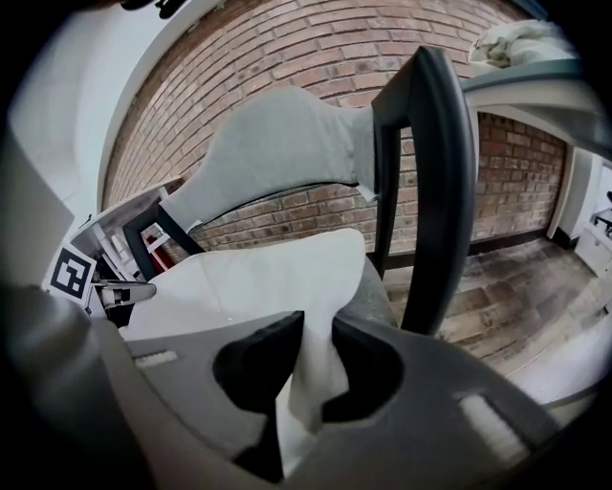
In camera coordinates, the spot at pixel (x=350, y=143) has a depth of 19 centimeters.
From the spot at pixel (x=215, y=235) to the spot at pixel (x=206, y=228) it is 8 centimeters.
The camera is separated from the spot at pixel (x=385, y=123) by 10 centimeters.
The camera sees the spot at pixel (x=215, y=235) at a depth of 79 centimeters.
